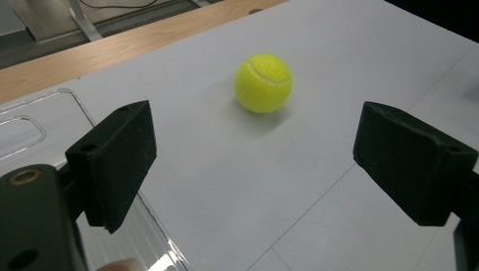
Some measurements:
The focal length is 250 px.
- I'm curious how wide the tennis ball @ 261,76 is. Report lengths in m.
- Maybe 0.061m.
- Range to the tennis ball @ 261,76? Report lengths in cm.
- It's 25.1cm away.
